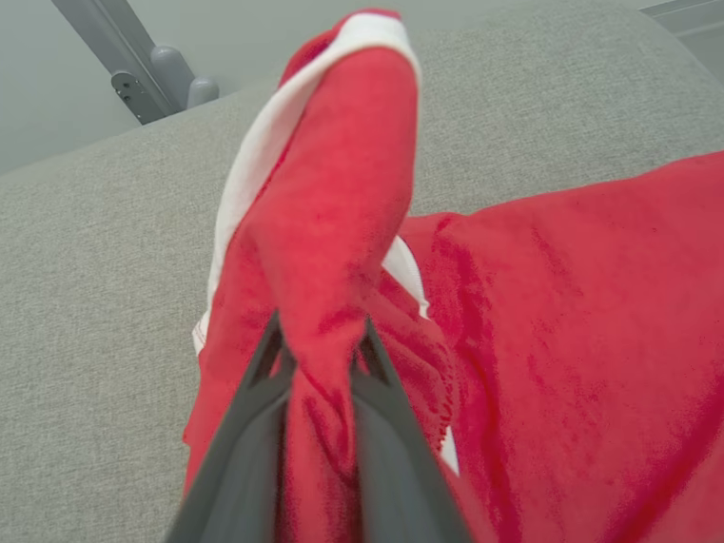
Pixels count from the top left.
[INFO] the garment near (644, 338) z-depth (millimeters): 200
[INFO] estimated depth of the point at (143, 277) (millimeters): 274
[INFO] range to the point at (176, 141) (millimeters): 335
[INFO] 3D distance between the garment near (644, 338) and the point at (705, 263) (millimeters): 44
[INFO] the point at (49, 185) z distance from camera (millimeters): 333
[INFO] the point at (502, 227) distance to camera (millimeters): 240
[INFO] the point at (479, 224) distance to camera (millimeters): 246
